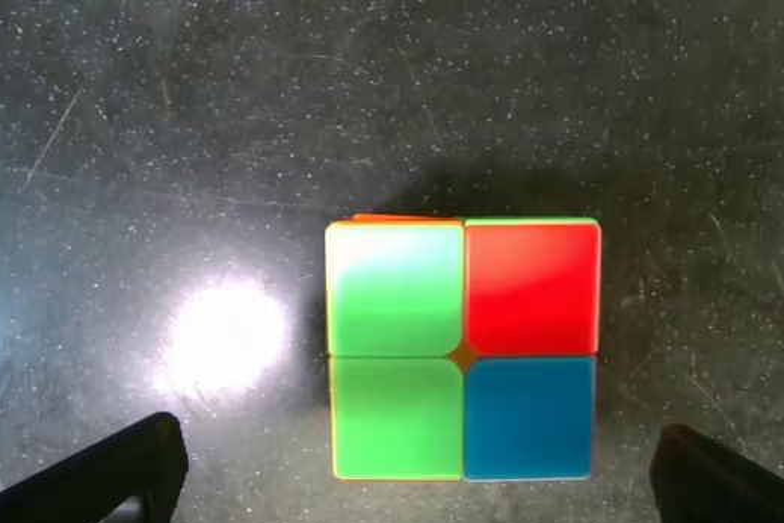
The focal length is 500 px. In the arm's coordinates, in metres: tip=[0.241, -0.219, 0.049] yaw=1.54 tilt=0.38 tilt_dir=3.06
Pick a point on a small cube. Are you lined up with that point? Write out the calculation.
Small cube: at (462, 346)
Going straight down, the gripper lands at: (420, 428)
Offset right in the image ≈ 0.007 m
Offset up in the image ≈ 0.018 m
Image right, in the arm's axes = (cos(yaw), sin(yaw)) = (cos(1.54), sin(1.54)) = (0.031, 1.000)
Image up, in the arm's axes = (-sin(yaw), cos(yaw)) = (-1.000, 0.031)
Move = offset right · image right + offset up · image up = 0.007 · (0.031, 1.000) + 0.018 · (-1.000, 0.031) = (-0.018, 0.008) m
Goal = tip + move = (0.241, -0.219) + (-0.018, 0.008) = (0.223, -0.211) m
Distance to move = √((-0.018)² + 0.008²) = 0.01970 m
Lined up (within 0.02 m)? 0.01970 < 0.02, so yes
